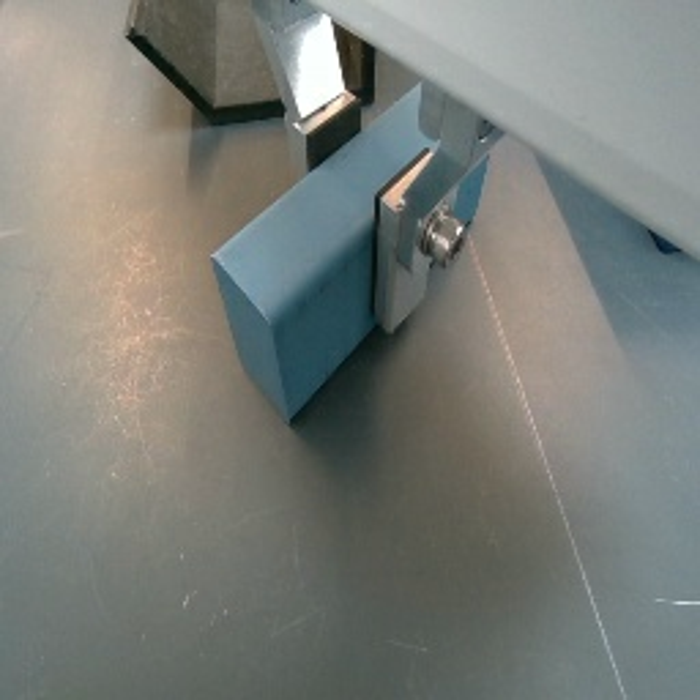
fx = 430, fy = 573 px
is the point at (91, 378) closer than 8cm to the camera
no
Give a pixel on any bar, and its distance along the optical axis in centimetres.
(307, 283), 11.9cm
